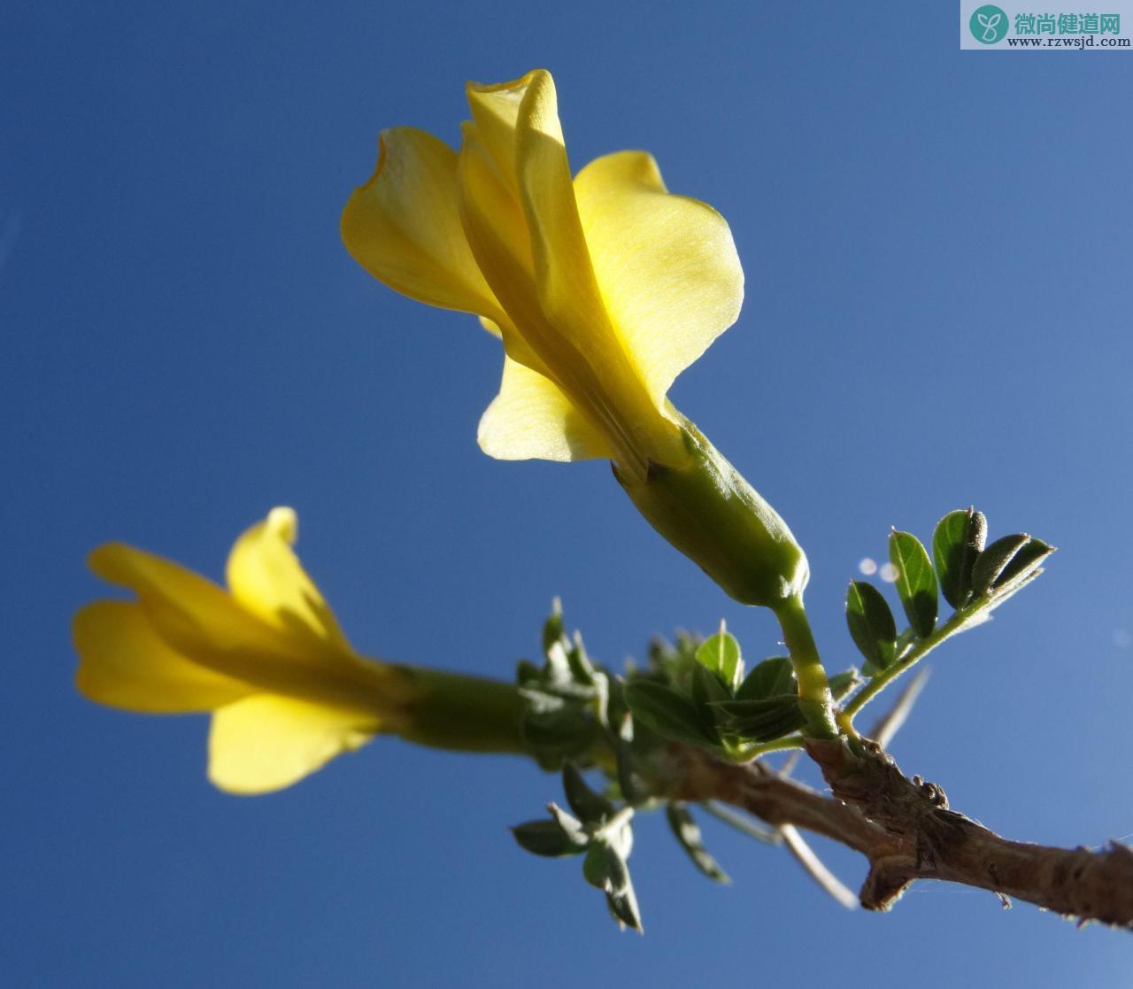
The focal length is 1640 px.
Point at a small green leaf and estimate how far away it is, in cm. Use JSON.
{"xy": [914, 582], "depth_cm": 8.9}
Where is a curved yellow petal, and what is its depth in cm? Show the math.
Location: (551, 263)
Opposite edges: (482, 86), (635, 474)
Size in pixels = √((635 - 482)² + (474 - 86)²) = 417 px
Physical size ≈ 2.3 cm
Distance = focal length × physical size / size in pixels = 1640 × 2.3 / 417 = 9.0 cm
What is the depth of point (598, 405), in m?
0.092
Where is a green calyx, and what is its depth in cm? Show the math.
Location: (720, 525)
Opposite edges: (651, 463), (797, 595)
Size in pixels = √((797 - 651)² + (595 - 463)²) = 197 px
Physical size ≈ 1.1 cm
Distance = focal length × physical size / size in pixels = 1640 × 1.1 / 197 = 9.2 cm
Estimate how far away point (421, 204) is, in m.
0.093
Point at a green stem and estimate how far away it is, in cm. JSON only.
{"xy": [807, 669], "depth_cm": 8.6}
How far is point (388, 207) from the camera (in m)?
0.092
